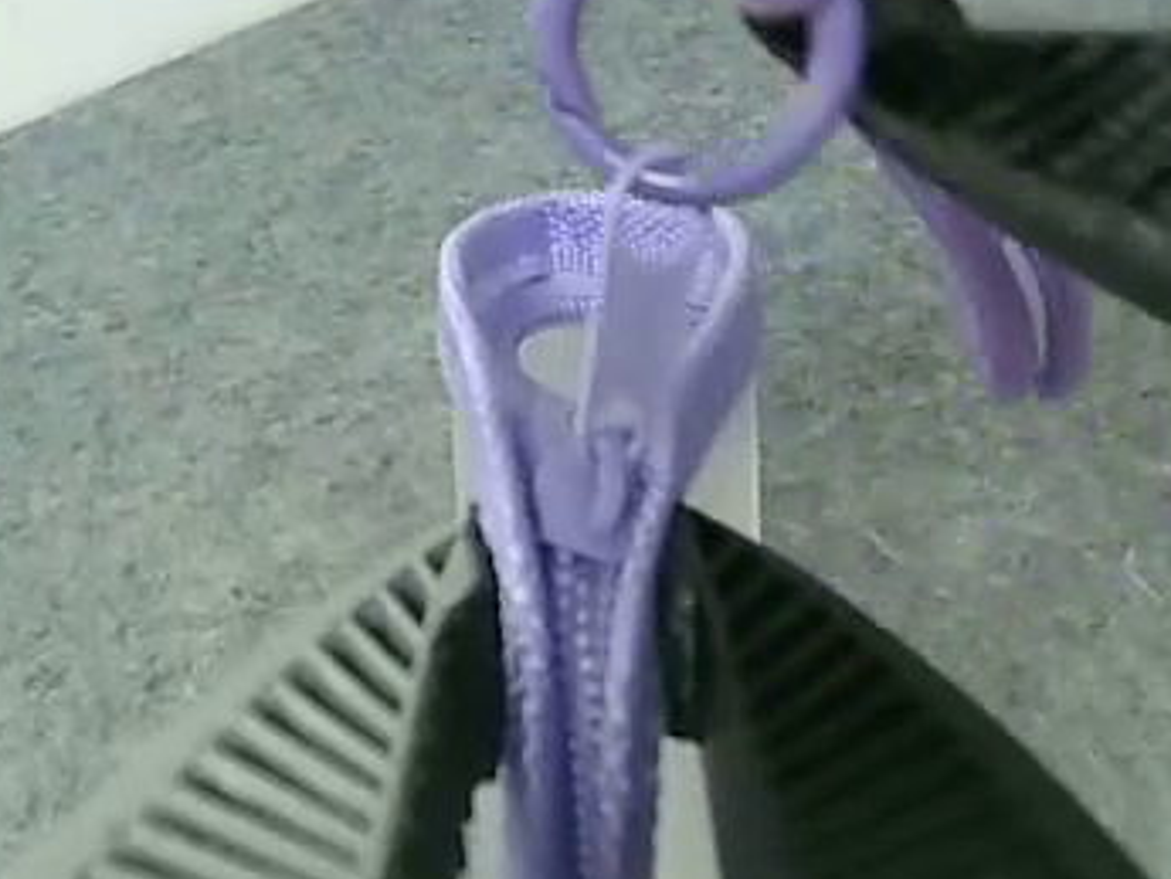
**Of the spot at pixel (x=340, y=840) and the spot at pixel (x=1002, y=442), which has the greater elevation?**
The spot at pixel (x=340, y=840)

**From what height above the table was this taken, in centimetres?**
Approximately 32.8 centimeters

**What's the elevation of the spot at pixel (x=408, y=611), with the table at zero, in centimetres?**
Approximately 22.5 centimeters

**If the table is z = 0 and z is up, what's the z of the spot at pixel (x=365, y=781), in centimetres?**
Approximately 23.6 centimeters

